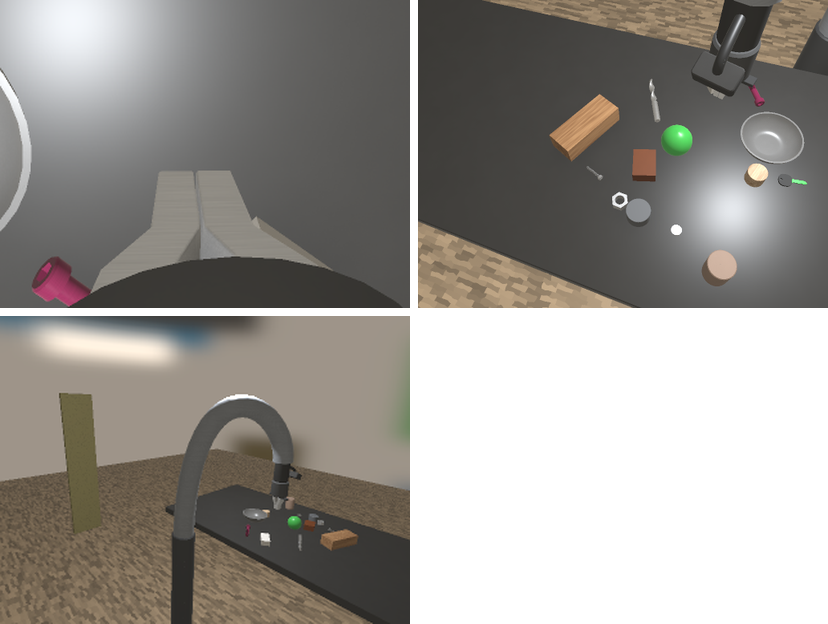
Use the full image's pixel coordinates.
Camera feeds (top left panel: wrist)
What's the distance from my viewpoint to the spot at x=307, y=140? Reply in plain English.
Its depth is about 0.249 metres.

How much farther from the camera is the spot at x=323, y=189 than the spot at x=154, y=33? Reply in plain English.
My estimate is 0.042 metres.

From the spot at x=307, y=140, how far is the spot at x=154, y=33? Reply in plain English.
Roughly 0.080 metres.

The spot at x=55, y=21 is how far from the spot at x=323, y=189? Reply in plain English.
About 0.136 metres, straight-line.

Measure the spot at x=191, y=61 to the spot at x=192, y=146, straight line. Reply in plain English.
approx 0.038 metres

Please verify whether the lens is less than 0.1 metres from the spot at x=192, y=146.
no

